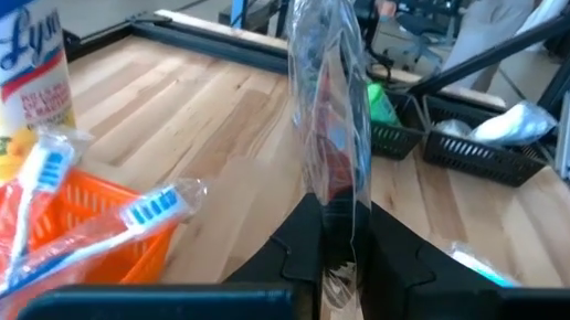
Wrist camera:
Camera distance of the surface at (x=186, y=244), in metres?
I'd say 0.298 metres.
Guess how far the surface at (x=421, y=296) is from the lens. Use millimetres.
Depth: 57 millimetres.
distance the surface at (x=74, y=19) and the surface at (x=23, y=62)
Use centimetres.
approx 299.9 centimetres
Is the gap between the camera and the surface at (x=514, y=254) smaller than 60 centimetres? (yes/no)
yes
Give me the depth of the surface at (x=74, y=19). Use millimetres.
Somewhere near 2723 millimetres.
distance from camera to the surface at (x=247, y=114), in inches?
About 19.2 inches from the camera.
